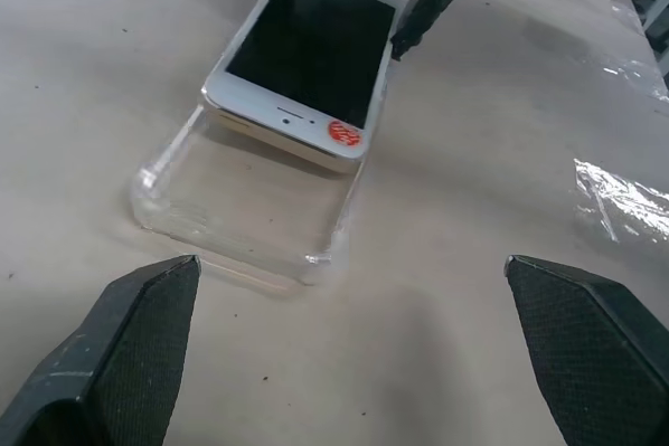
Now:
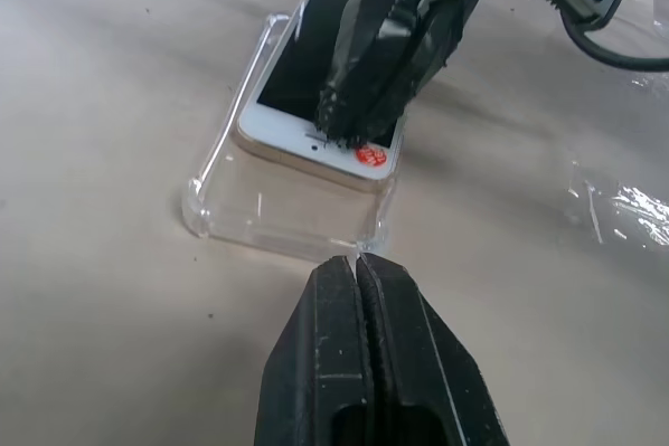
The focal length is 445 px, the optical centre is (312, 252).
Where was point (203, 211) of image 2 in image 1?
moved
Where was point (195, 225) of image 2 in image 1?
moved
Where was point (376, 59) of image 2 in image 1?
moved
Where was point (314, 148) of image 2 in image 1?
moved
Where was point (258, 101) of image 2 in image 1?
moved
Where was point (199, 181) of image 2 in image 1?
moved
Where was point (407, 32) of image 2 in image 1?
moved
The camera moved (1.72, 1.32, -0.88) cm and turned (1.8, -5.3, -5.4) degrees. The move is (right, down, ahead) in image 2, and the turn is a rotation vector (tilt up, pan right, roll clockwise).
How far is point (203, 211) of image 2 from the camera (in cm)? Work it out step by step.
Match in image 1: it moved, so can't triangulate
Estimated depth ≈ 12.4 cm
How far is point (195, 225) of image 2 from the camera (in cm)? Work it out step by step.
Match in image 1: it moved, so can't triangulate
Estimated depth ≈ 12.0 cm
